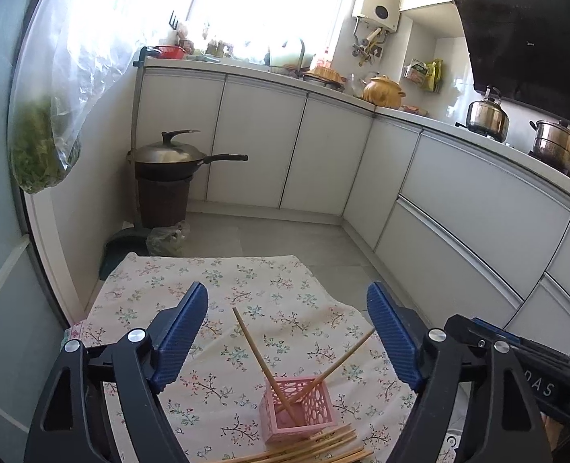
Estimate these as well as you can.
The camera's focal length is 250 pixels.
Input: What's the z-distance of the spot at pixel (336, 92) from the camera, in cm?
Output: 107.3 cm
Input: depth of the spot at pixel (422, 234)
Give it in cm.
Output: 88.7 cm
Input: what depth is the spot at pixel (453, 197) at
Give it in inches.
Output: 29.1 in
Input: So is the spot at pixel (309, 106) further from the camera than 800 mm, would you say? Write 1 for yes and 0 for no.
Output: 1
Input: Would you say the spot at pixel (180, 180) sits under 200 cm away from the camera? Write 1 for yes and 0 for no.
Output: 1
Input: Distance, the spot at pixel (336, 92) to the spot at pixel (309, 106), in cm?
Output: 15.7 cm
